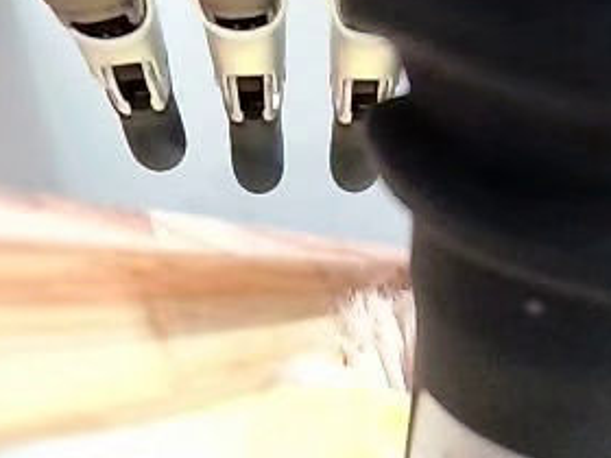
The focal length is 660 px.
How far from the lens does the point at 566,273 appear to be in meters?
0.057

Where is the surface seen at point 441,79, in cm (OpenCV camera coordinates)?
(1.2, -1.3, 6.1)

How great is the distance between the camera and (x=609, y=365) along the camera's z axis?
6.3 cm

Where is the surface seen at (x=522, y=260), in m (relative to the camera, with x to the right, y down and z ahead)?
(0.019, 0.003, 0.058)

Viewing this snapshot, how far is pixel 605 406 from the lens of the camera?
65 millimetres

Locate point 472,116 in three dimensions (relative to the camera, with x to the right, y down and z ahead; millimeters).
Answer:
(15, -10, 60)

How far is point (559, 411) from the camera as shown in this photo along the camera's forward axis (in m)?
0.067

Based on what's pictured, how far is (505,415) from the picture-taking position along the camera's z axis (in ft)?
0.229

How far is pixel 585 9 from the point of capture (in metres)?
0.050

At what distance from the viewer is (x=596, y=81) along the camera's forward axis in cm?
5.1

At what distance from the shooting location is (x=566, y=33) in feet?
0.166

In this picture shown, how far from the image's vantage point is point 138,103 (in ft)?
0.543
